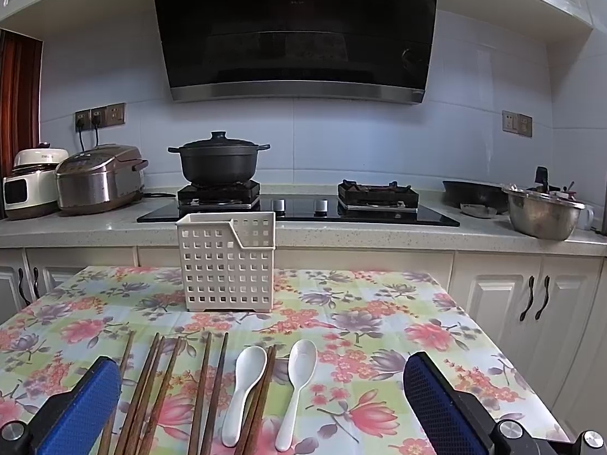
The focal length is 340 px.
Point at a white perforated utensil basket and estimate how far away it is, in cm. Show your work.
Location: (226, 261)
Endpoints: (180, 262), (274, 262)
Span in pixels = 274 − 180 = 94 px
Physical span ≈ 14.4 cm
Distance = focal length × physical span ÷ span in pixels = 340 × 14.4 ÷ 94 = 52.1 cm
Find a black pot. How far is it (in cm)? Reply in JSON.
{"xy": [218, 159], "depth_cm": 87.2}
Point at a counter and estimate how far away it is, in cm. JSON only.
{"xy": [95, 230], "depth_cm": 73.3}
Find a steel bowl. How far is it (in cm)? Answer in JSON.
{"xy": [542, 211], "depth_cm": 60.9}
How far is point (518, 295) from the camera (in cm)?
70.7
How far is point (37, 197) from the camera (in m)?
0.981
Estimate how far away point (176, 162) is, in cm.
125.7
